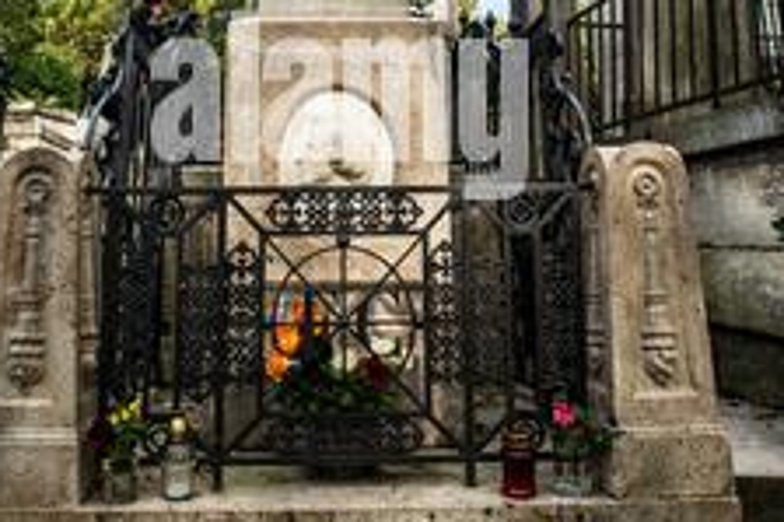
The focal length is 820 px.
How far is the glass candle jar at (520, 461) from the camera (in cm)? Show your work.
Edges: (519, 421), (518, 500)
Physical size ~ 29.6 cm
Apparent size = sqrt((519 - 518)**2 + (500 - 421)**2) = 79 px
Depth = focal length * physical size / apparent size = 820 * 29.6 / 79 = 307.2 cm
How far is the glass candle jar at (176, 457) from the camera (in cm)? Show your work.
Edges: (178, 414), (178, 502)
Physical size ~ 32.4 cm
Apparent size = 502 - 414 = 88 px
Depth = focal length * physical size / apparent size = 820 * 32.4 / 88 = 301.9 cm
